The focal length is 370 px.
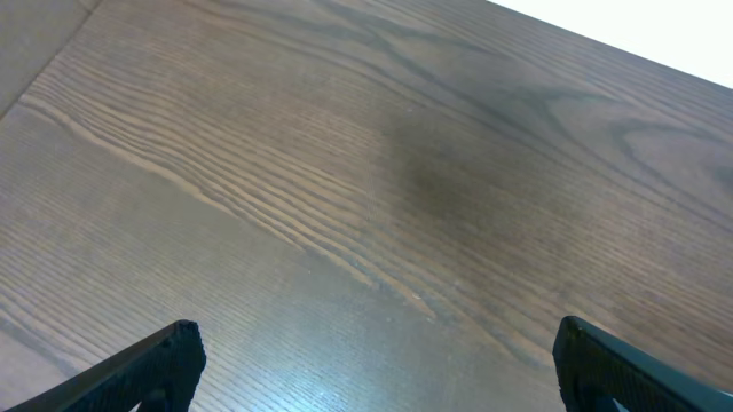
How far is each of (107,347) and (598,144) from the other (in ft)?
1.706

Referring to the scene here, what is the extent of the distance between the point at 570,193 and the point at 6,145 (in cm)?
60.1

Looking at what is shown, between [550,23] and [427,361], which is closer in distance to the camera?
[427,361]

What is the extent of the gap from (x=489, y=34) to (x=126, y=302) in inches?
18.77

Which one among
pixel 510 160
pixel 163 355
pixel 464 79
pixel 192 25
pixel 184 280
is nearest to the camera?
pixel 163 355

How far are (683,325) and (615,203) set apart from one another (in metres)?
0.122

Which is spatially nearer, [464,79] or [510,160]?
[510,160]

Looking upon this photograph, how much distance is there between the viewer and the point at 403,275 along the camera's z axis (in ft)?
1.152

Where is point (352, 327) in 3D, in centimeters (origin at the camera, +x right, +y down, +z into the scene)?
(-1.6, 11.0, 33.9)

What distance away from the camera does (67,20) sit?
45.1 centimetres

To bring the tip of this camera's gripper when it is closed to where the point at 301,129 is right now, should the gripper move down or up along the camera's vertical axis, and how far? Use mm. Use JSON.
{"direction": "up", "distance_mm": 116}

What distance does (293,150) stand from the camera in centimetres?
39.1

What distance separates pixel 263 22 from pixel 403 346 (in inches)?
15.53

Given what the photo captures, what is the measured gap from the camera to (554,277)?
0.347 meters

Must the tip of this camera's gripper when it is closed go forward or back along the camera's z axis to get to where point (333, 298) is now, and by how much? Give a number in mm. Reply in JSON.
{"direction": "forward", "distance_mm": 252}

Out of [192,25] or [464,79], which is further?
[192,25]

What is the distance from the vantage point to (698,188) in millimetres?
368

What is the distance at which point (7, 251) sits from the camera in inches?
14.49

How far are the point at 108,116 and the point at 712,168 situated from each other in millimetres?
644

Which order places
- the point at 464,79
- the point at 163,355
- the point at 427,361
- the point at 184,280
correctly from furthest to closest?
the point at 464,79 → the point at 184,280 → the point at 427,361 → the point at 163,355

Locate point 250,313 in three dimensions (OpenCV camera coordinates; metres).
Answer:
(-0.111, 0.099, 0.345)

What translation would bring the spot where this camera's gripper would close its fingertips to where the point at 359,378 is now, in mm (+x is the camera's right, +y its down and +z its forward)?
(-8, 118, 231)

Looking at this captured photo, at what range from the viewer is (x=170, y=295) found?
351mm

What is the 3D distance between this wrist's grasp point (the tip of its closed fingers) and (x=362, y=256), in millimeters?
262

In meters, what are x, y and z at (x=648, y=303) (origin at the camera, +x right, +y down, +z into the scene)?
(0.256, 0.089, 0.337)

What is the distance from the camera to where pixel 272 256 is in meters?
0.359

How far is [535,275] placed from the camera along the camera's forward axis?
1.141 feet
